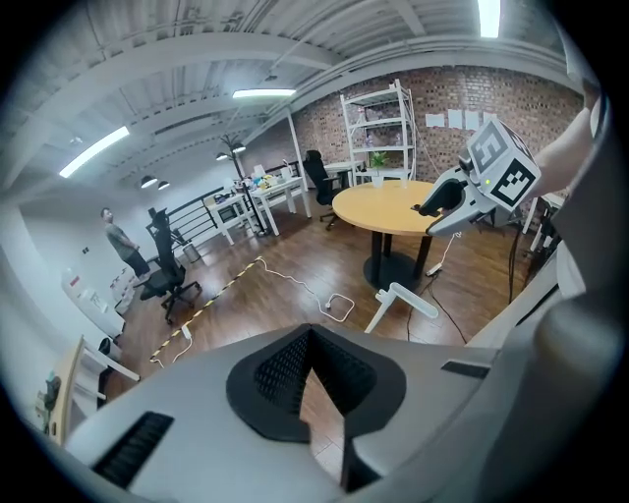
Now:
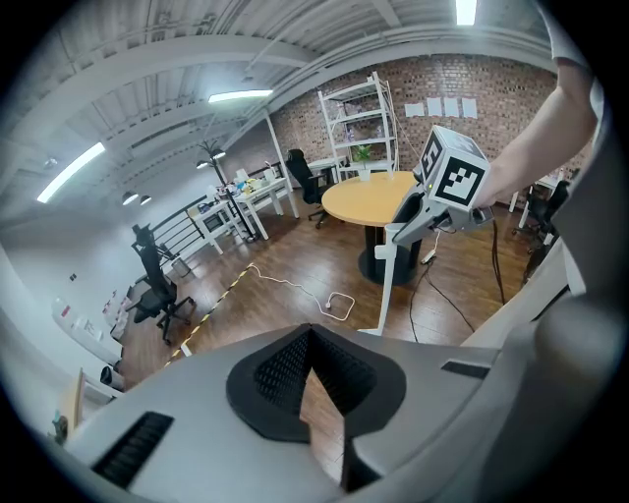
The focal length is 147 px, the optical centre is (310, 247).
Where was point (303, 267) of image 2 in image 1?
[308, 266]
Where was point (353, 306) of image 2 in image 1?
[352, 308]
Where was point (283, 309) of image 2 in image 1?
[284, 304]
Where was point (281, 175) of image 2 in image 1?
[298, 174]
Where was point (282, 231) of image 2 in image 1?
[293, 229]
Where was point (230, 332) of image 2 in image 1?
[231, 319]
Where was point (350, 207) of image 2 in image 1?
[358, 212]
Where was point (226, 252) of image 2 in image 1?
[237, 244]
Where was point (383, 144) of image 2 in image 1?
[401, 153]
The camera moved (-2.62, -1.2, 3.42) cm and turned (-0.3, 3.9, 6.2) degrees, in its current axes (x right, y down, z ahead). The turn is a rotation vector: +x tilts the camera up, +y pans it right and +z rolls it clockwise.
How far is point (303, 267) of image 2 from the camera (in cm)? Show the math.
Same point in image 1: (308, 266)
Lens distortion: small
With the camera's turn undone = (308, 266) rotated by (0.3, -3.9, -6.2) degrees = (300, 266)
Parallax in x = 300 - 303 = -3 px, too small to triangulate
Depth by eye: about 161.6 cm
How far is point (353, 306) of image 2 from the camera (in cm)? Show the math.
Same point in image 1: (352, 308)
Lens distortion: small
With the camera's turn undone = (352, 308) rotated by (0.3, -3.9, -6.2) degrees = (347, 302)
Parallax in x = 347 - 353 = -6 px, too small to triangulate
Depth by eye: about 110.6 cm
